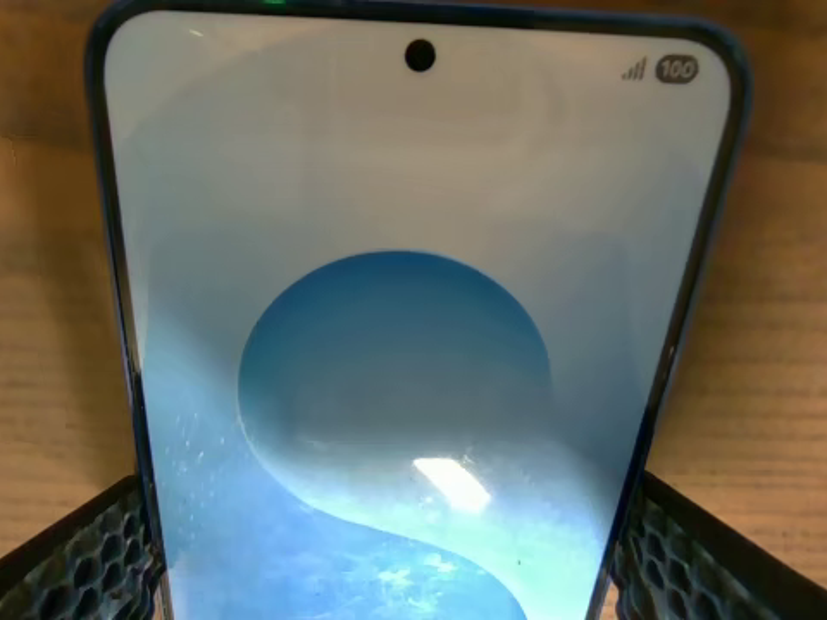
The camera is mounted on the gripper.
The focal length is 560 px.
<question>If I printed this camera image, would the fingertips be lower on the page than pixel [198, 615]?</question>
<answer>no</answer>
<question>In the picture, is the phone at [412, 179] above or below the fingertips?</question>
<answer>above</answer>
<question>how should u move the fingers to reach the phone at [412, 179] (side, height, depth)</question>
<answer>right 0.6 centimeters, up 5.7 centimeters and back 0.6 centimeters</answer>
